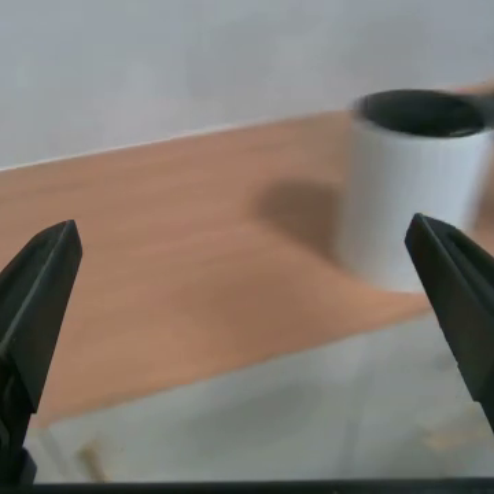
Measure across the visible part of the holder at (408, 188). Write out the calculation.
Real size ≈ 13.8 cm
Edge pixels: (349, 180), (478, 199)
Apparent size = √((478 - 349)² + (199 - 180)²) = 130 px
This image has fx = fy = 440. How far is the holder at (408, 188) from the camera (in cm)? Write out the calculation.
Distance from the camera = focal length · real size / apparent size = 440 · 13.8 / 130 = 46.7 cm
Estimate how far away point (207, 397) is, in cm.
50.3
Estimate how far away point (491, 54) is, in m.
1.102
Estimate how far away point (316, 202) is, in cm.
72.9
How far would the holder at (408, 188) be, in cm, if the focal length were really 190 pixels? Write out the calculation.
Distance from the camera = focal length · real size / apparent size = 190 · 13.8 / 130 = 20.2 cm
